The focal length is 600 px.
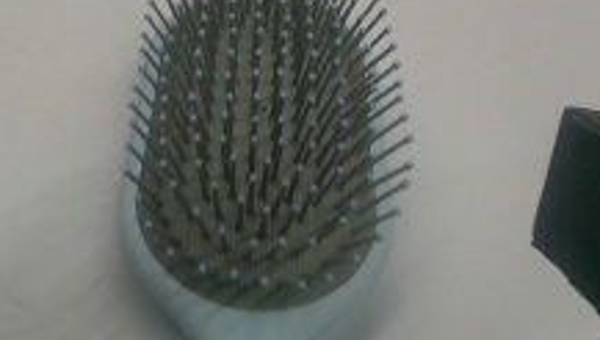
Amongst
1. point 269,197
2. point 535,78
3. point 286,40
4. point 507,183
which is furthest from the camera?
point 535,78

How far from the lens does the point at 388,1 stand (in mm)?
232

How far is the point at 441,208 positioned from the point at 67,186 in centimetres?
11.0

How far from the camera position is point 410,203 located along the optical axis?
0.602 feet

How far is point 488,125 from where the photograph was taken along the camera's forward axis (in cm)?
20.5

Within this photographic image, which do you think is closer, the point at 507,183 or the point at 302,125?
the point at 302,125

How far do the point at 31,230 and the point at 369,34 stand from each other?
13.3cm

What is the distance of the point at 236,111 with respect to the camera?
0.503ft

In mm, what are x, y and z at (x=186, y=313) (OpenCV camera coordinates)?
(-26, 33, 135)

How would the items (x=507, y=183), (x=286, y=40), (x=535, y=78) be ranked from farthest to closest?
(x=535, y=78) → (x=507, y=183) → (x=286, y=40)

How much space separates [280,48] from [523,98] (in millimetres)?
93

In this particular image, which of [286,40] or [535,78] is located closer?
[286,40]

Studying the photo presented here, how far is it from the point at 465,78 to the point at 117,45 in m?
0.120

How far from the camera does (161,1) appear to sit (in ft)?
0.704

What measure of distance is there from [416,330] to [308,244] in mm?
42

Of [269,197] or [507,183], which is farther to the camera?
[507,183]

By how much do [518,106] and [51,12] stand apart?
0.164m

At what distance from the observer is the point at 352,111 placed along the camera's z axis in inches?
6.40

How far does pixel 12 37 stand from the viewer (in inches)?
7.69

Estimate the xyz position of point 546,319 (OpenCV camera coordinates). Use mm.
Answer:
(64, 39, 170)

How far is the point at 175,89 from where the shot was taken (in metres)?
0.159

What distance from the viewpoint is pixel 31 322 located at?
145mm

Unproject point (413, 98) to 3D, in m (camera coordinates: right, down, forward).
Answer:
(0.037, -0.024, 0.207)
